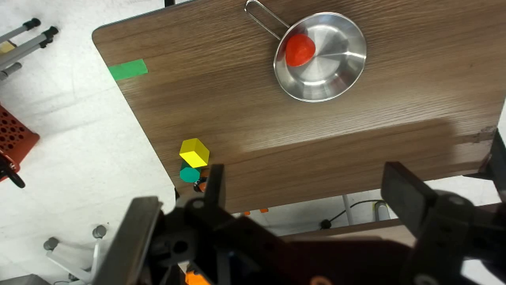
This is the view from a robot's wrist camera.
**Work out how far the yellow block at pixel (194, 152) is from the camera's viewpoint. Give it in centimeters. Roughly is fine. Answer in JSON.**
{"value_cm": 51}

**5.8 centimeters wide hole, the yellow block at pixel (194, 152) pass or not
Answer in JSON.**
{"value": true}

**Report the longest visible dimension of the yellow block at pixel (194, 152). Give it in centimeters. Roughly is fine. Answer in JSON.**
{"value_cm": 6}

